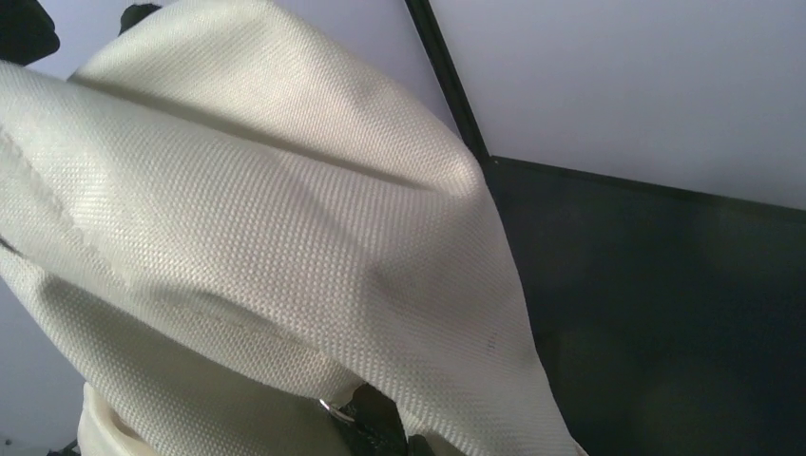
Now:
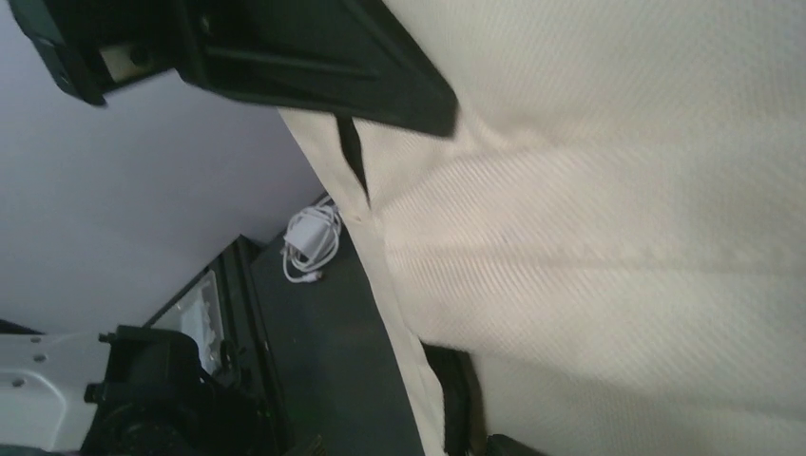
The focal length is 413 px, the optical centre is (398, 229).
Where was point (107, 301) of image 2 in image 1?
[21, 429]
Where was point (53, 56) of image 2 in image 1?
moved
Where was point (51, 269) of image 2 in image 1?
out of view
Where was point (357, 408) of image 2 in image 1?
out of view
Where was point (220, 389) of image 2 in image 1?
out of view
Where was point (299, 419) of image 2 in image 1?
out of view
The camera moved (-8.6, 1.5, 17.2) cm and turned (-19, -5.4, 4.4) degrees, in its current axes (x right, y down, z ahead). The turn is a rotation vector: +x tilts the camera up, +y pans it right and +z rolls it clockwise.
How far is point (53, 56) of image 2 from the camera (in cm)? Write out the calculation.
In image 1: it moved, so can't triangulate
Depth: about 10.4 cm
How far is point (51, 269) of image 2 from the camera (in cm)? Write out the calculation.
In image 1: out of view, so can't triangulate
Depth: about 53.9 cm
